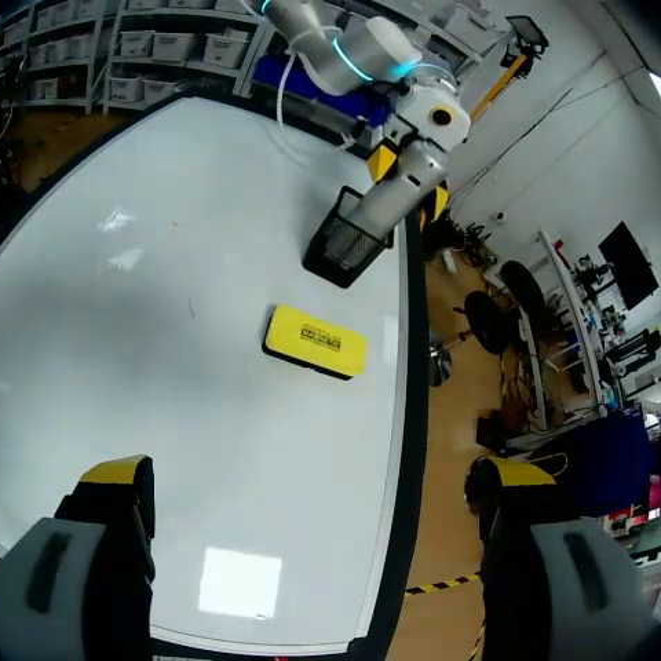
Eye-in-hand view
From end to end, how long is the yellow eraser at 299,338? Give it in centimeters. A rough figure will do. Just the number.
11

how far away is the yellow eraser at 299,338 from the camera in this shot
Give it in centimeters. A rough figure will do. Just the number.
30

